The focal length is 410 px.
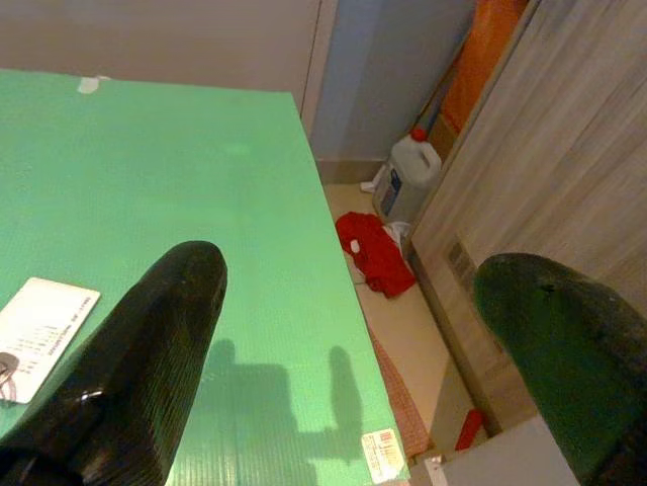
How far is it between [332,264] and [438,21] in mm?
783

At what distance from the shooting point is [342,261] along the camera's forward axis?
34.7 cm

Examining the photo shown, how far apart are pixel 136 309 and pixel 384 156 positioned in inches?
43.90

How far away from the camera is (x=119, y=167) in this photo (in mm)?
374

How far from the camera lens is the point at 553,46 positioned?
60.0 cm

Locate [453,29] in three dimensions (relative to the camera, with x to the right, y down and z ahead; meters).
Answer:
(0.291, -0.471, 0.913)

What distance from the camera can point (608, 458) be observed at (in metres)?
0.065

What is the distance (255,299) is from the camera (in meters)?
0.304

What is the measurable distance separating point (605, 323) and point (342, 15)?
920 mm

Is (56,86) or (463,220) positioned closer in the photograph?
(56,86)

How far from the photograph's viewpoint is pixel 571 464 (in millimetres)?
75

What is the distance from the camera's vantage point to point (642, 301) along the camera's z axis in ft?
1.650

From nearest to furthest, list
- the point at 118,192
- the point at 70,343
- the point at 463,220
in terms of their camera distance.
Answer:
the point at 70,343
the point at 118,192
the point at 463,220

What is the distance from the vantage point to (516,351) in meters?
0.089

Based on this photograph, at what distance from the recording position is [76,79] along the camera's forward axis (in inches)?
18.04

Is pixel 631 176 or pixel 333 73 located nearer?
pixel 631 176

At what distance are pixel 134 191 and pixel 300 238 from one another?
151mm

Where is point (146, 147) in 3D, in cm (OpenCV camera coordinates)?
(-17.6, -9.1, 40.2)

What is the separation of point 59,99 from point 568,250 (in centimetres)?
67.8

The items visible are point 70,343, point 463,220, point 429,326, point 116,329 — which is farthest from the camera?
point 429,326

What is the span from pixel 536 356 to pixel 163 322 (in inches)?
2.81

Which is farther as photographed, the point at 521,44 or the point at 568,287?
the point at 521,44

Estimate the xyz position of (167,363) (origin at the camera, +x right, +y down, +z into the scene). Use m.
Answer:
(-0.026, 0.021, 0.067)
